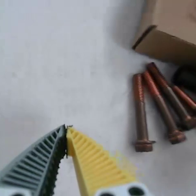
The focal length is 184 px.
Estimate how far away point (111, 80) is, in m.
0.19
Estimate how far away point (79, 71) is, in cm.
18.7
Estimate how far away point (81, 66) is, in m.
0.19
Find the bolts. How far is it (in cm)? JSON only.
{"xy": [142, 112], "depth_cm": 18.0}
